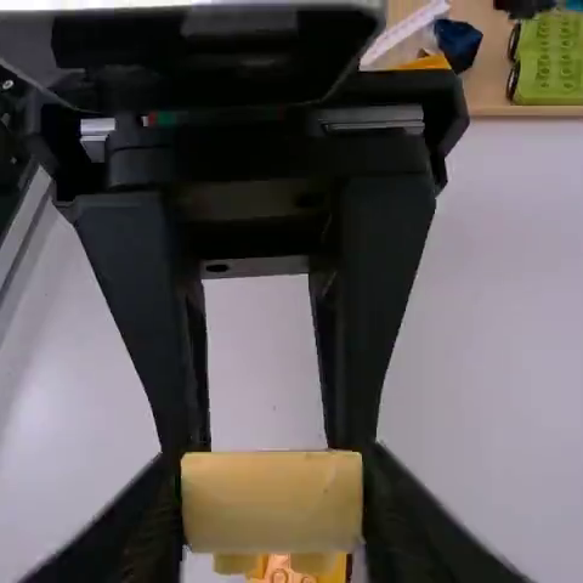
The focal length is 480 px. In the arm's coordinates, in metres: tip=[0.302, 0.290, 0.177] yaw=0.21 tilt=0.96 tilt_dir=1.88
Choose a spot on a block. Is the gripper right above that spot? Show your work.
Block: pixel (272, 502)
Going straight down, the gripper lands at: (274, 471)
Offset right in the picture ~ 0.001 m
Offset up in the picture ~ -0.006 m
Picture right, in the arm's axes = (cos(yaw), sin(yaw)) = (cos(0.21), sin(0.21)) = (0.978, 0.208)
Picture up, in the arm's axes = (-sin(yaw), cos(yaw)) = (-0.208, 0.978)
Move = offset right * picture right + offset up * picture up = 0.001 * (0.978, 0.208) + (-0.006) * (-0.208, 0.978) = (0.002, -0.006) m
Goal = tip + move = (0.302, 0.290) + (0.002, -0.006) = (0.304, 0.284) m
Distance to move = sqrt(0.002**2 + (-0.006)**2) = 0.006 m
Lined up (within 0.02 m)? 0.006 < 0.02, so yes
